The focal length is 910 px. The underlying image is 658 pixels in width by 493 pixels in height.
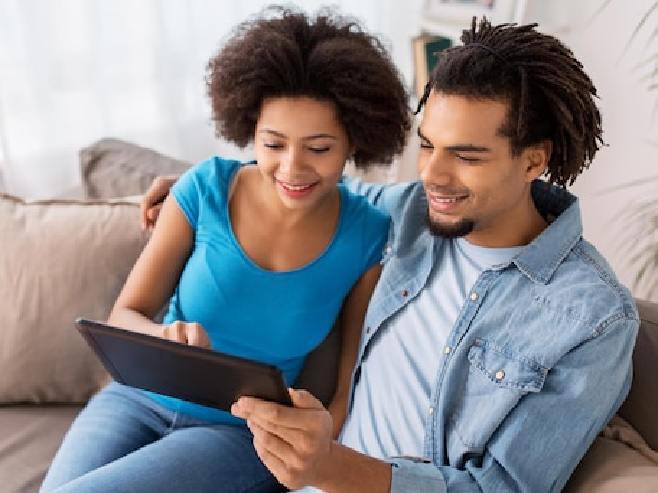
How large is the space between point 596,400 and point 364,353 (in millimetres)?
419

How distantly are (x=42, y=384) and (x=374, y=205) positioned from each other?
0.72 m

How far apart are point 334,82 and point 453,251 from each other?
0.32 metres

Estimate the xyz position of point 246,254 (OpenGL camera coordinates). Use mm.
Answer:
(-138, -13, -1517)

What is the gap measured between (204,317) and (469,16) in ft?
4.93

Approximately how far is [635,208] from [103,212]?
5.32ft

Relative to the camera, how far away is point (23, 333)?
1707 millimetres

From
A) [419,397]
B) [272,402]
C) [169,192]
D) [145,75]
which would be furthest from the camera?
[145,75]

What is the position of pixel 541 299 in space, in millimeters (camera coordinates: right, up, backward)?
(298, -74, -1277)

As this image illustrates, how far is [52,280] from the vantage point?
5.62ft

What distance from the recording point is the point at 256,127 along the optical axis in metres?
1.55

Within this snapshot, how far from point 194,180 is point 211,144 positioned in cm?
116

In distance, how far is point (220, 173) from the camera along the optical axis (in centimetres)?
156

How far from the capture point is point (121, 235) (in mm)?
1740

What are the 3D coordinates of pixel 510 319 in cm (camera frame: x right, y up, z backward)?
(26, -10, -130)

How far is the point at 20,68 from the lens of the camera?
224cm

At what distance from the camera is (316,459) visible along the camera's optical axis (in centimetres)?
116

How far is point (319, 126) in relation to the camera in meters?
1.41

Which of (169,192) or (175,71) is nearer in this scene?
(169,192)

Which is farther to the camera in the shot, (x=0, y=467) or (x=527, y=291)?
(x=0, y=467)

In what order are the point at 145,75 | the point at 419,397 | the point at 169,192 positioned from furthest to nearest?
the point at 145,75 > the point at 169,192 > the point at 419,397

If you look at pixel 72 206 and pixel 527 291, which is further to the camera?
pixel 72 206

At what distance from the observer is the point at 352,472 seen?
121 centimetres
